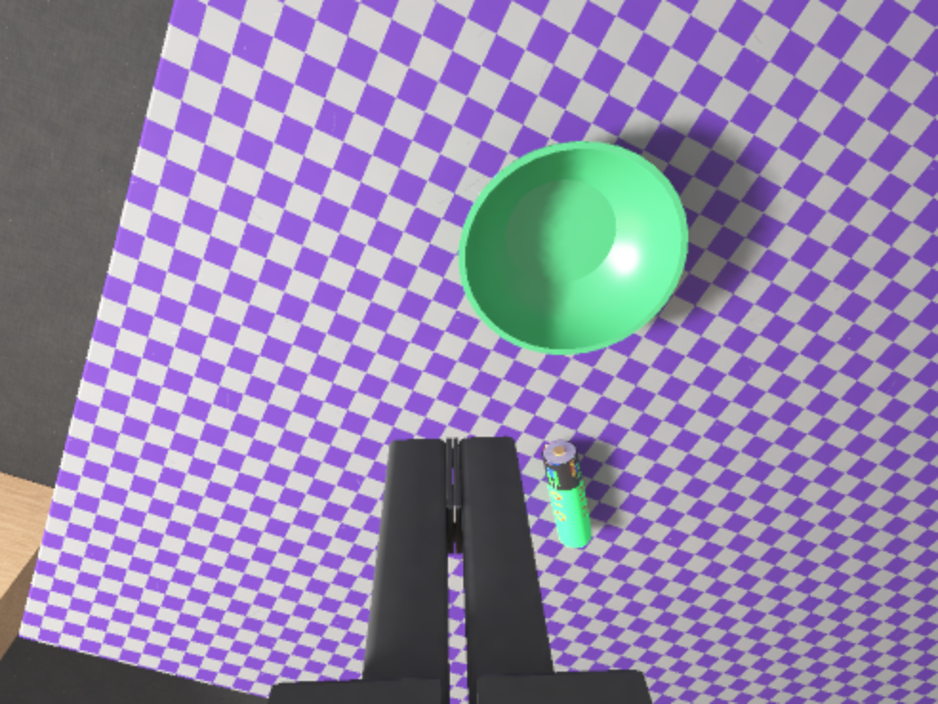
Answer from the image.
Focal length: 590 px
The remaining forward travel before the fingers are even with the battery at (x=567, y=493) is 6.1 inches.
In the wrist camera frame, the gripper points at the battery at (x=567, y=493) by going down.
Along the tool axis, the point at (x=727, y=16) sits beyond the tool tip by 6.9 inches.
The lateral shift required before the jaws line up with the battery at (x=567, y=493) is 2.7 inches right.
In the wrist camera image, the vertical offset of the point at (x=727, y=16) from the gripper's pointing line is 3.5 inches up.
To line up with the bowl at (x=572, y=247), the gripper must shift right.
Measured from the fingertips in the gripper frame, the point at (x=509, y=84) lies 1.1 inches right, 2.4 inches up and 6.9 inches forward.
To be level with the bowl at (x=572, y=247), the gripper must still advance 6.7 inches.
